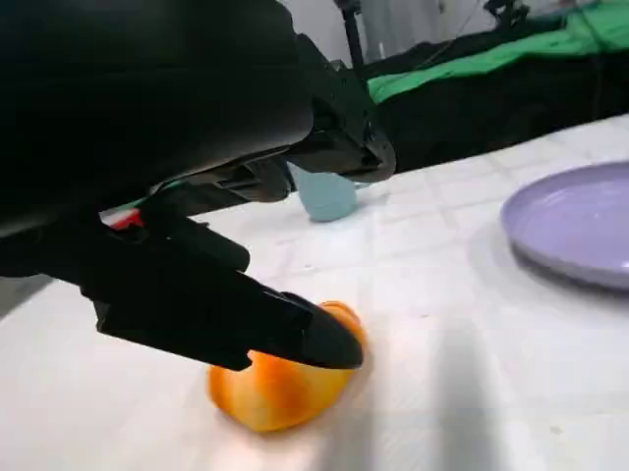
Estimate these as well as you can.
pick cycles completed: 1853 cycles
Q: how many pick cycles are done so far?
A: 1853 cycles
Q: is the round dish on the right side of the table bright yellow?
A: no, it's purple
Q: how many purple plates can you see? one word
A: one
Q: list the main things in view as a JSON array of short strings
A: ["black gripper", "orange and yellow bread-like item", "purple plate", "light blue cup", "green cloth", "white table"]
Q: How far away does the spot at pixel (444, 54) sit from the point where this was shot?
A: Approx. 90.2 cm.
